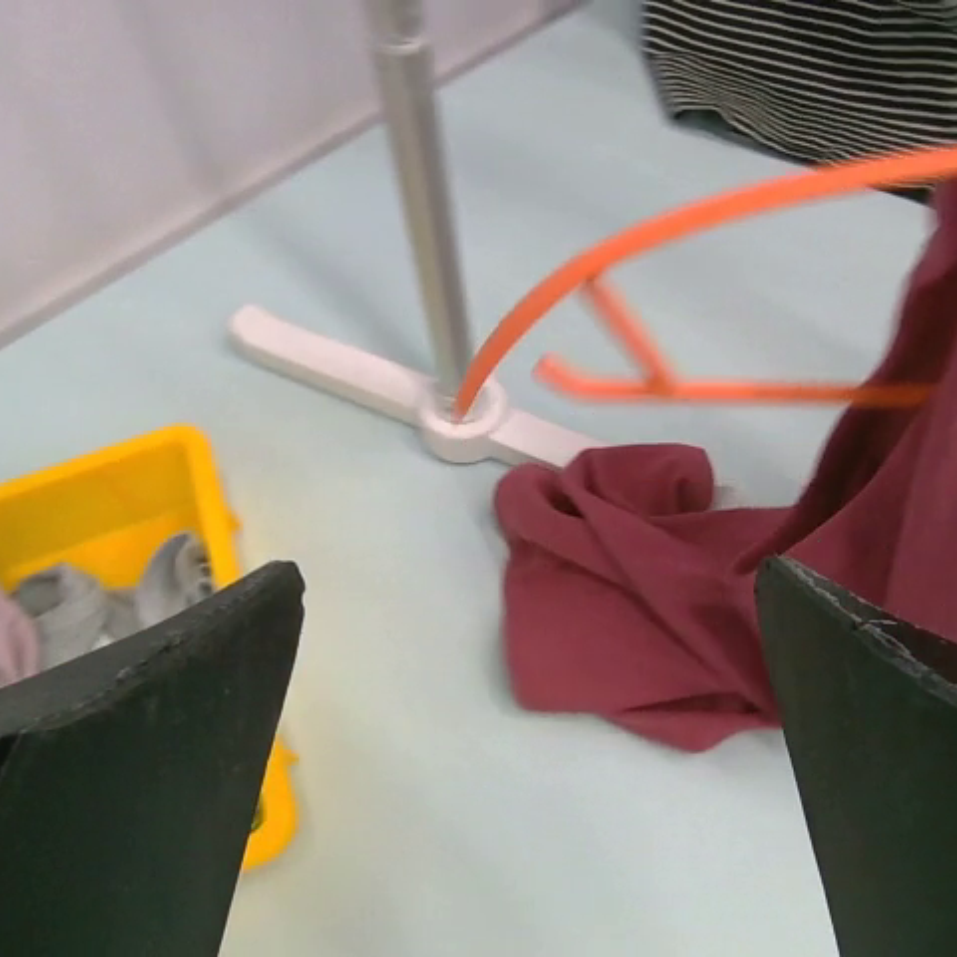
Teleop check — nudging the hand 40cm forward, would it still be short of the yellow bin at <98, 513>?
Answer: no
quick check: the fabric at <944, 509> left or right of the tool tip
Answer: right
Sideways, where's the yellow bin at <98, 513> compared to the fingertips?
Answer: 26.0cm left
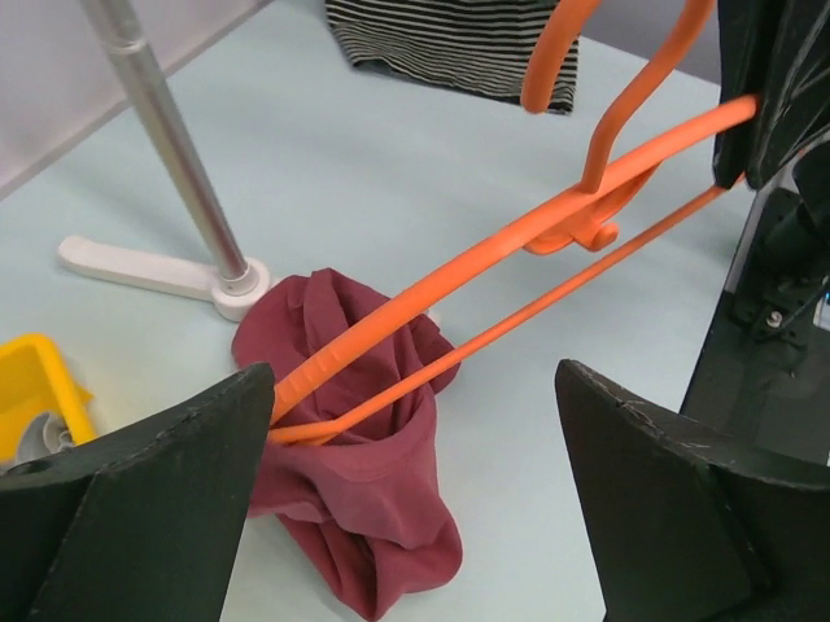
Teleop check — nudging the hand 20cm forward, would it still be short of the yellow bin at <39, 385>?
Answer: no
quick check: the fabric at <358, 502> left or right of the tool tip
Answer: left
Sideways, where's the yellow bin at <39, 385> compared to the fingertips?
Answer: 31.9cm left
